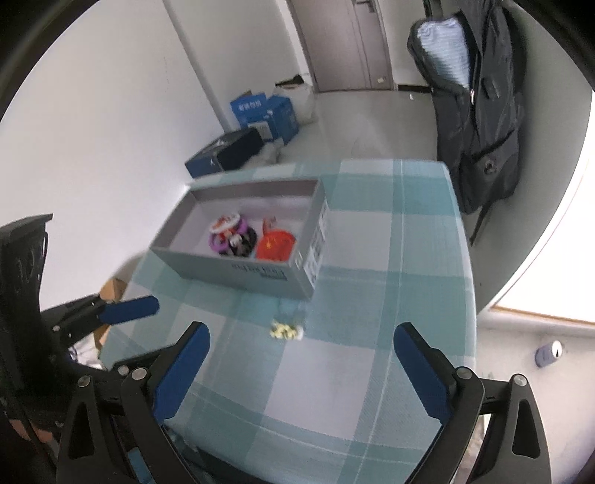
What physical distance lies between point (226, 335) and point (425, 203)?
254 millimetres

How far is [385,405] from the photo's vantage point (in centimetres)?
13.4

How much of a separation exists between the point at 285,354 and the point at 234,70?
166.5 cm

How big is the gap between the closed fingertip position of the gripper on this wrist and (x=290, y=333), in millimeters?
62

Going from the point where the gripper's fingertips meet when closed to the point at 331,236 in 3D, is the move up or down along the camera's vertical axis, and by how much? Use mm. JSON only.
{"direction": "up", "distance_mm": 59}

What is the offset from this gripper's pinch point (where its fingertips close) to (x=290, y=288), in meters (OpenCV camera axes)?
(-0.012, -0.011, 0.057)

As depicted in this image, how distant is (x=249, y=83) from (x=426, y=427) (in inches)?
71.85

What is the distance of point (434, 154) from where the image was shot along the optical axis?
93.9 cm

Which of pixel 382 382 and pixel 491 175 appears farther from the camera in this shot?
pixel 491 175

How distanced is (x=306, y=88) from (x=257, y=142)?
62.3cm

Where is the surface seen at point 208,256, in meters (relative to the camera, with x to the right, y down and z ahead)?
(-0.080, -0.001, 0.181)

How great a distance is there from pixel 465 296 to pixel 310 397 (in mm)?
153

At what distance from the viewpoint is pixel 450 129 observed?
0.982ft

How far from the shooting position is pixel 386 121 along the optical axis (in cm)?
125.5

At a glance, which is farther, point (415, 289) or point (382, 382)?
point (415, 289)

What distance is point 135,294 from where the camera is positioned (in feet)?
0.884

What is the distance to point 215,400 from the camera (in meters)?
0.167

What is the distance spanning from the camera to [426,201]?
0.755ft

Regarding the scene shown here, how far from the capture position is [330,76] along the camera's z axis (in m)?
1.806

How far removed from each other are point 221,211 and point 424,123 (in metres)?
1.496

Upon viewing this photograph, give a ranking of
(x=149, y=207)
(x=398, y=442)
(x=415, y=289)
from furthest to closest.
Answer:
(x=149, y=207), (x=415, y=289), (x=398, y=442)

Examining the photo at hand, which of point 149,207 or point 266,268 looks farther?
point 149,207

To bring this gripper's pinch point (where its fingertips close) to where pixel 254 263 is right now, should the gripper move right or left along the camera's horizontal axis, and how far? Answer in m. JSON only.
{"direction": "left", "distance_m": 0.037}

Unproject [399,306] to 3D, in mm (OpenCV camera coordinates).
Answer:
(80, 40, 176)

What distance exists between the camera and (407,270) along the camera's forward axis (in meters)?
0.192

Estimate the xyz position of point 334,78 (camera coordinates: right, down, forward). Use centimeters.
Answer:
(31.3, -185.1, 182.0)

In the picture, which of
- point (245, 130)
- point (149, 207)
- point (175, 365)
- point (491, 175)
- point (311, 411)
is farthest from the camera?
point (245, 130)
